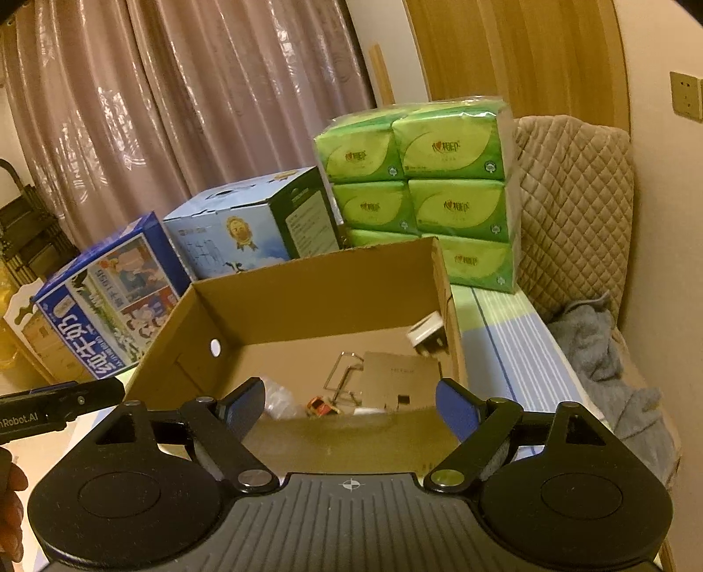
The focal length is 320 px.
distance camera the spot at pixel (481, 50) 0.403 metres
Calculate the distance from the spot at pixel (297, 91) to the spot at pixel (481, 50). 0.876 metres
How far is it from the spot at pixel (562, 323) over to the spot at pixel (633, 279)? 0.311 metres
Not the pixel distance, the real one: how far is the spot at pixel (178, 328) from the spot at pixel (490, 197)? 0.410 metres
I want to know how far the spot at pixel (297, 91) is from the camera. 1.064 metres
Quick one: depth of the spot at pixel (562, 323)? 0.575 metres
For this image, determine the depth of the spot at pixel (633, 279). 0.612 metres
